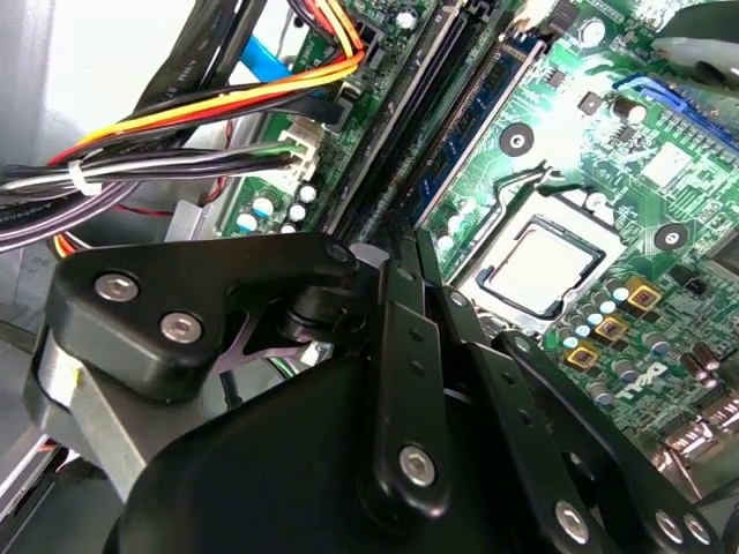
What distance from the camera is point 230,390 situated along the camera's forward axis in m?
0.244

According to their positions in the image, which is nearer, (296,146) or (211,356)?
(211,356)

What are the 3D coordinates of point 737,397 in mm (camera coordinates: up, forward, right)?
(-57, 207, 169)

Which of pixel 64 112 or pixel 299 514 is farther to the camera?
pixel 64 112

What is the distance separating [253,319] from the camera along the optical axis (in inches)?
3.91

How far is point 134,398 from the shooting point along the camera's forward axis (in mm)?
69

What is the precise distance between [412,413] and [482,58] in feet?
0.393

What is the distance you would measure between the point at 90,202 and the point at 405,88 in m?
0.100

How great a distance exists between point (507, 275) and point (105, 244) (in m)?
0.182

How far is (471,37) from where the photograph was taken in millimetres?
140

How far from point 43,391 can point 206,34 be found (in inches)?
3.17

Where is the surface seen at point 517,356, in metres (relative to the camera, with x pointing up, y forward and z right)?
(-0.021, 0.114, 0.037)

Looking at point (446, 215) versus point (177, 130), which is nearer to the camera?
point (177, 130)

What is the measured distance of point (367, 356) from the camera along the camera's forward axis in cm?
9.0

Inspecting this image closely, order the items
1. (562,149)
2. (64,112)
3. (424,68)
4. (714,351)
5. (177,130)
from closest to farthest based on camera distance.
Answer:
(177,130), (424,68), (562,149), (64,112), (714,351)

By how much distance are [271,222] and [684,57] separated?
139mm

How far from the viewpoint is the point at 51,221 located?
0.126 metres

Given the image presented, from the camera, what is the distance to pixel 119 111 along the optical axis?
0.596ft

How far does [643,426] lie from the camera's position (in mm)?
231

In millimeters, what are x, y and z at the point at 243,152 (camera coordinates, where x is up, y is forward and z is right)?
(35, 131, -36)

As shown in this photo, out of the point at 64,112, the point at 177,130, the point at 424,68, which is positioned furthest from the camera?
the point at 64,112

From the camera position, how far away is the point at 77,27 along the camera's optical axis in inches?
6.59

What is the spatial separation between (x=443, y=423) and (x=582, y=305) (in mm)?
142
